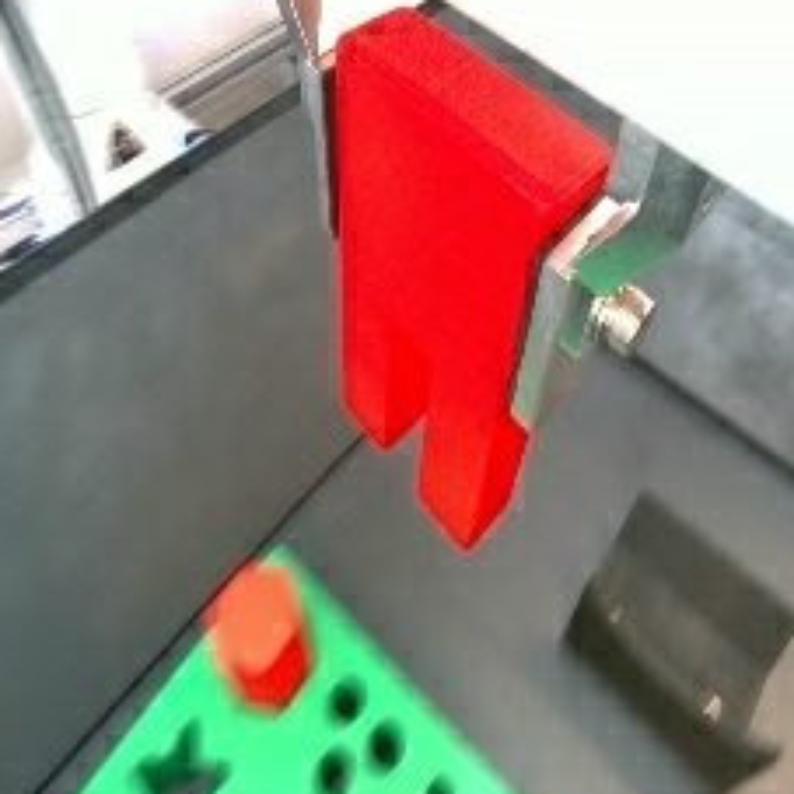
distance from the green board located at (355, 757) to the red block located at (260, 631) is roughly 8.2 cm
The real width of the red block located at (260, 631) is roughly 4.9 cm.
